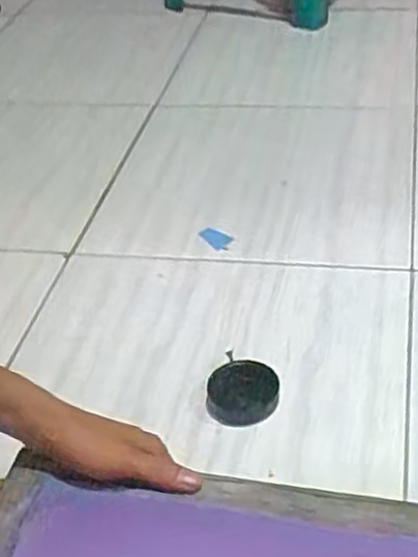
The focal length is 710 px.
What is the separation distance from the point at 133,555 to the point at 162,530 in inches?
1.08

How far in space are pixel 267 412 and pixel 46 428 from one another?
8.41 inches

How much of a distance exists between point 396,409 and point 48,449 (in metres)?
0.307

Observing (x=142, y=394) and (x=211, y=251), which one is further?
(x=211, y=251)

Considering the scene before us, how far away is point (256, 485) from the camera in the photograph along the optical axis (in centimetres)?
52.4

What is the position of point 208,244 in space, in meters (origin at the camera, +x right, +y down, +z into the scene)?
(0.000, -0.037, 0.871)

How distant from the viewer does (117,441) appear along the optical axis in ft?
1.734

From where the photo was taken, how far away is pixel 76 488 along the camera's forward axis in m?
0.529

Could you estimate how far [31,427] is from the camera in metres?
0.518

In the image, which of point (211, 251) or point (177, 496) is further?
point (211, 251)

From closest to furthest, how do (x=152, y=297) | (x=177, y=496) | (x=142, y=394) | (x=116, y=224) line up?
(x=177, y=496), (x=142, y=394), (x=152, y=297), (x=116, y=224)

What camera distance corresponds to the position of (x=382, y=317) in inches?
28.86

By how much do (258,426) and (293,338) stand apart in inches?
5.09

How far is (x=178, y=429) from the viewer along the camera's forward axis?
0.641m

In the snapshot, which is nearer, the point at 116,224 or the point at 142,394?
the point at 142,394

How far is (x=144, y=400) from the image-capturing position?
666 millimetres

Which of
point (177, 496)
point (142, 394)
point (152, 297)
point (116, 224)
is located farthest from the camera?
point (116, 224)

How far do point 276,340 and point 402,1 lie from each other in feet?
2.790

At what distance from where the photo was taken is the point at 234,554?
482 millimetres

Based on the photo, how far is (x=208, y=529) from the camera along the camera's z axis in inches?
19.63

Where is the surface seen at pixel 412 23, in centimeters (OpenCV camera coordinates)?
(34.1, -41.7, 126.2)

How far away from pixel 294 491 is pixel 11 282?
471mm

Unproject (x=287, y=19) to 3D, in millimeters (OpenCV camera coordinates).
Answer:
(146, -465, 1398)
